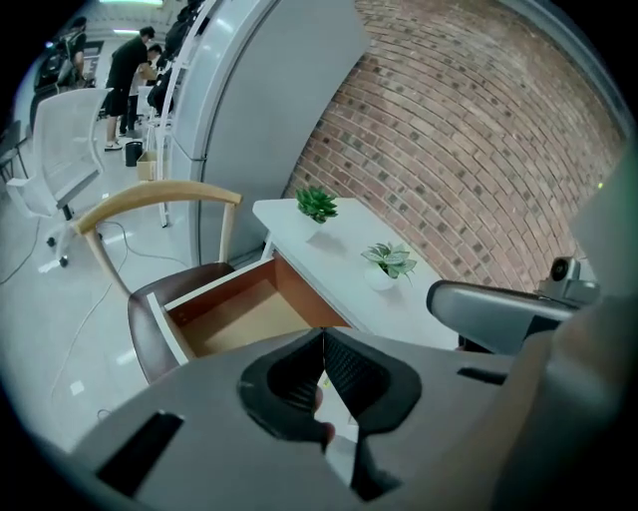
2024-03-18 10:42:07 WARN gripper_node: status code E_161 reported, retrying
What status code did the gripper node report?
E_161
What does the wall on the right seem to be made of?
Reddish brick
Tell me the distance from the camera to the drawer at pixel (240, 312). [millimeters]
354 mm
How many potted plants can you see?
There are two potted plants.
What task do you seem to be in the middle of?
Opening or closing a drawer
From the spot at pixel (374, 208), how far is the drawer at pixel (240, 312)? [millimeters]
716 mm
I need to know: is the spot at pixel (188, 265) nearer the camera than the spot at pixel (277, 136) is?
no
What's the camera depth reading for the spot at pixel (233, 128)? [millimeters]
393 mm
